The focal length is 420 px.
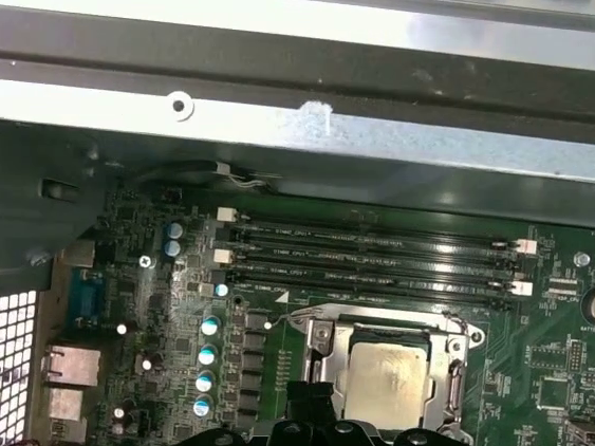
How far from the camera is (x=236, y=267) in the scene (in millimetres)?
213

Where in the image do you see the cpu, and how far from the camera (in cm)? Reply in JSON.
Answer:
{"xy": [388, 374], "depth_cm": 21.0}

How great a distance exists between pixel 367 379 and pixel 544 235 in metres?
0.121

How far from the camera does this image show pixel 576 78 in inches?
2.83

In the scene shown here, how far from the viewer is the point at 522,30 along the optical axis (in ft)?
0.836

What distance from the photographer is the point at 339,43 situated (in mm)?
70

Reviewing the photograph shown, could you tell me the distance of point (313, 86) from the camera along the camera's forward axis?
7.0 centimetres

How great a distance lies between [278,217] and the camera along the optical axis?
217 millimetres

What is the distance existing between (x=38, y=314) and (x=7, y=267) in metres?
0.049

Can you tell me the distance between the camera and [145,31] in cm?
6.9

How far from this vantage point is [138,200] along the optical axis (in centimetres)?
21.5

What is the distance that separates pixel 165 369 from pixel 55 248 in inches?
3.57

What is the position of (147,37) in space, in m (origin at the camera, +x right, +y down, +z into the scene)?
(-0.025, -0.031, 0.069)

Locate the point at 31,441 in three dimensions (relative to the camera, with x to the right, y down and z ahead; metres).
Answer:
(-0.118, 0.097, 0.176)

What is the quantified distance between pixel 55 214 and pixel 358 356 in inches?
5.94

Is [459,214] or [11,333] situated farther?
[459,214]

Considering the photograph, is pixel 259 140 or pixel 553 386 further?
pixel 553 386

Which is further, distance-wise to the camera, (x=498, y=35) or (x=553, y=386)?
(x=498, y=35)
